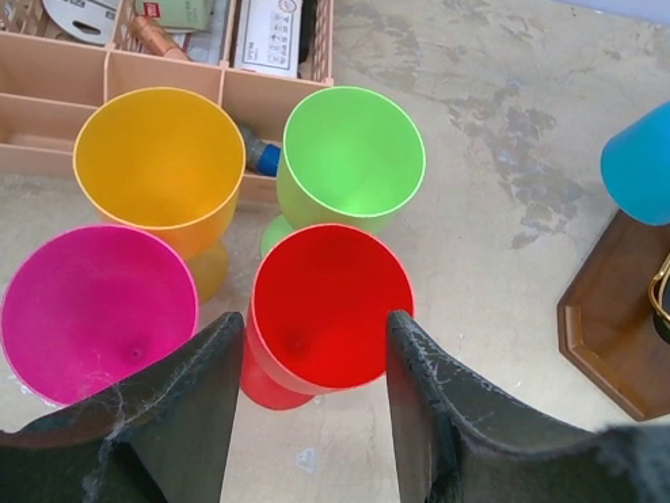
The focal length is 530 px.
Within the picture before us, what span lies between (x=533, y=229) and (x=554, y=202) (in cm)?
4.3

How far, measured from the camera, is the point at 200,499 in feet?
0.34

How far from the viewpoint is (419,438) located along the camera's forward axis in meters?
0.09

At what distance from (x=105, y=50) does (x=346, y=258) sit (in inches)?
9.08

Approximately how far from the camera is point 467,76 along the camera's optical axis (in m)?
0.55

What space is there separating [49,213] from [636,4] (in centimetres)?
70.3

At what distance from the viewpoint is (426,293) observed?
1.492 feet

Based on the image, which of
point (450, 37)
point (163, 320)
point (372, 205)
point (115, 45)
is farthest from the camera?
point (450, 37)

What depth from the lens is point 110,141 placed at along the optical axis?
11.22 inches

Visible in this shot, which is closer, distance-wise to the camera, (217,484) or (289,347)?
(217,484)

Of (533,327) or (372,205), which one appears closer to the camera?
(372,205)

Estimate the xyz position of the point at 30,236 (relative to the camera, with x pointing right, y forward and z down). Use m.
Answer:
(-0.229, 0.397, -0.011)

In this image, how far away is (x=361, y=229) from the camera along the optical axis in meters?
0.29

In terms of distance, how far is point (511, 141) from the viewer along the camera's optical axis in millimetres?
536

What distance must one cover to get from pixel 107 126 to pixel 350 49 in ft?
1.05

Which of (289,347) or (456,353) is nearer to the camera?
(289,347)

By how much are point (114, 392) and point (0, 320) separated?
0.17 m

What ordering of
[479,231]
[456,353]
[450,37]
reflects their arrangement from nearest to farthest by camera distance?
[456,353], [479,231], [450,37]

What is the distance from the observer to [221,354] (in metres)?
0.12

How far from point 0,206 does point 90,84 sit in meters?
0.12

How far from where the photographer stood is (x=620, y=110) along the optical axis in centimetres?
58.9

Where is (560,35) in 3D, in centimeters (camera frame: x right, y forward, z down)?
(26.9, 61.2, -25.7)

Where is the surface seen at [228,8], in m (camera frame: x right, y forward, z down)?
(-0.093, 0.455, -0.213)
